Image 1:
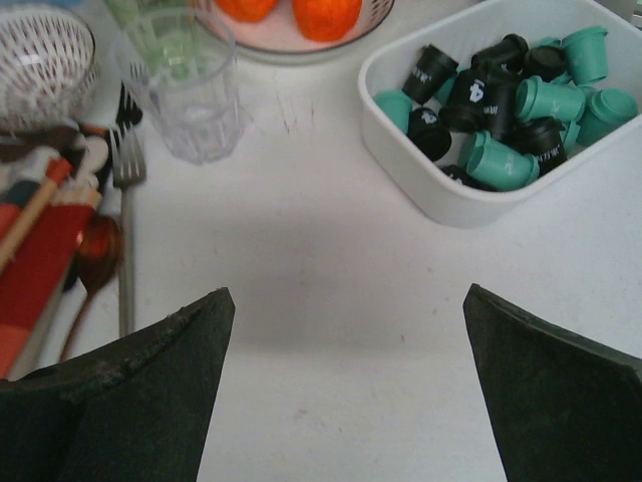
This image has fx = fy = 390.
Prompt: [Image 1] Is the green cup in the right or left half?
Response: Right.

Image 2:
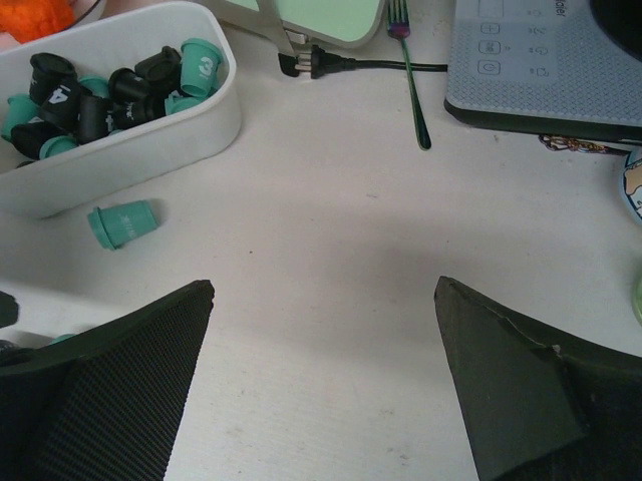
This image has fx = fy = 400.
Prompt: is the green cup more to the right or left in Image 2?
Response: Left.

